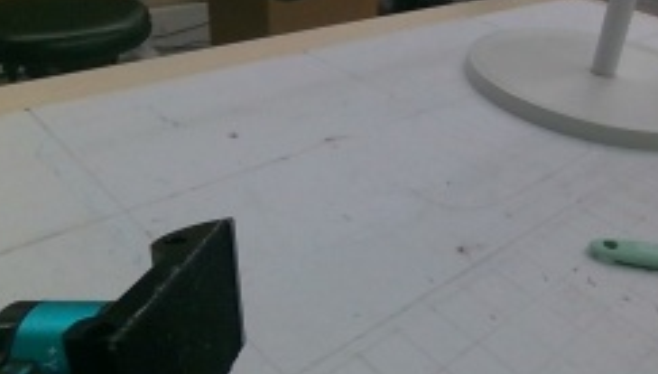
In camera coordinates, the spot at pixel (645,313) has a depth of 236 mm.
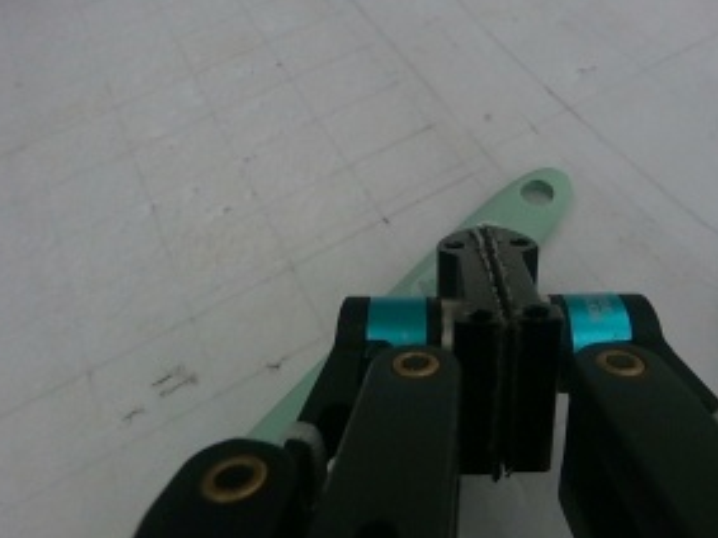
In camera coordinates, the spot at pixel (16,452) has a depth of 116 mm.
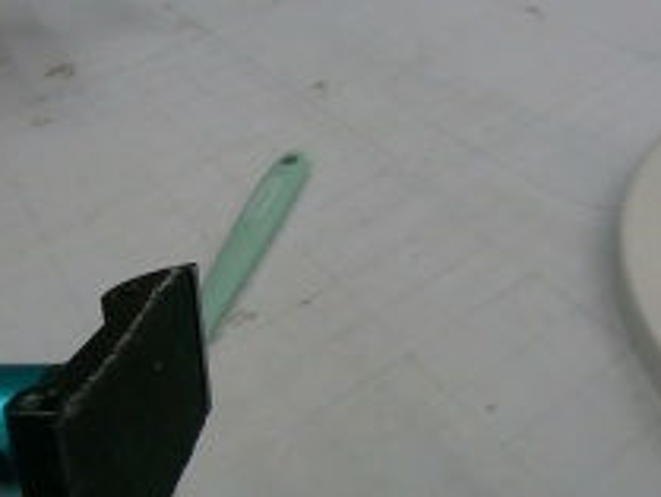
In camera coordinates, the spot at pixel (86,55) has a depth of 399 mm.
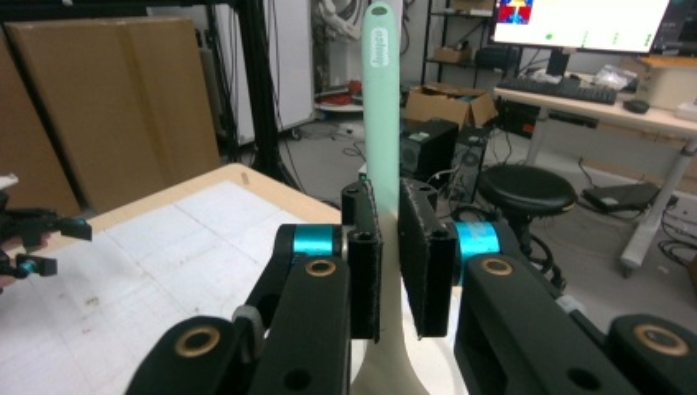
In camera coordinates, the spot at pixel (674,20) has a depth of 1273 mm.
